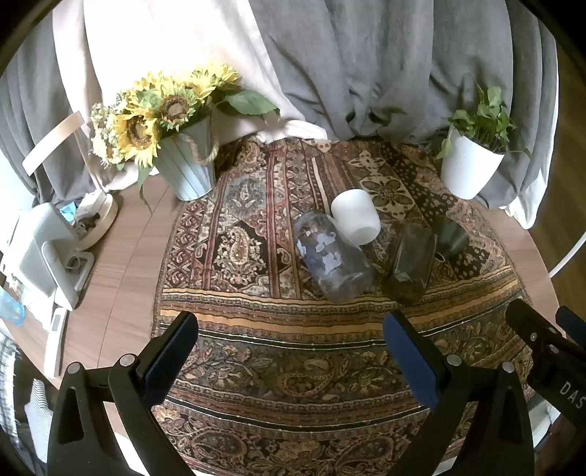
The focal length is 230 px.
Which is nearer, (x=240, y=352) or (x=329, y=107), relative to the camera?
(x=240, y=352)

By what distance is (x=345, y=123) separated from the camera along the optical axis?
0.444 meters

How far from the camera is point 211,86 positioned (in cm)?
26.6

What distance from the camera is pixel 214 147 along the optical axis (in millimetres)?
382

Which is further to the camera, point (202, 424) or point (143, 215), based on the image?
point (143, 215)

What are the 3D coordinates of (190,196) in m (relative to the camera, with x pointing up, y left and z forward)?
(0.108, 0.210, 0.431)

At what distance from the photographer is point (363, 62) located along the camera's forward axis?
310mm

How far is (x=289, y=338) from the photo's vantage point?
0.870 ft

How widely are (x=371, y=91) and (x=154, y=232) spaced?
53.9cm

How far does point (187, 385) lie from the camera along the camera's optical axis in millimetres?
227

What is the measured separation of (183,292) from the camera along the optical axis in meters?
0.310

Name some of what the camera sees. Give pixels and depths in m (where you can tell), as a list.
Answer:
- white cup (356, 216): 0.306 m
- clear printed glass (332, 258)
- white plant pot (471, 168): 0.335 m
- sunflower pot (187, 165): 0.363 m
- patterned cloth (293, 348): 0.257 m
- dark green cup (451, 234): 0.285 m

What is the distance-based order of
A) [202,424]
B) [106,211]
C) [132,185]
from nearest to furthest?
[202,424] < [106,211] < [132,185]

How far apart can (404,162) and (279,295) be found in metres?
0.442

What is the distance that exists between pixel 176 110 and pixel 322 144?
34.5 cm

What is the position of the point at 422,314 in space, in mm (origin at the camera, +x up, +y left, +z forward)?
(-93, -186, 267)

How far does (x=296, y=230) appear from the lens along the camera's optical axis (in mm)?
309

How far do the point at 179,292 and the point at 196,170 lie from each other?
0.760 feet
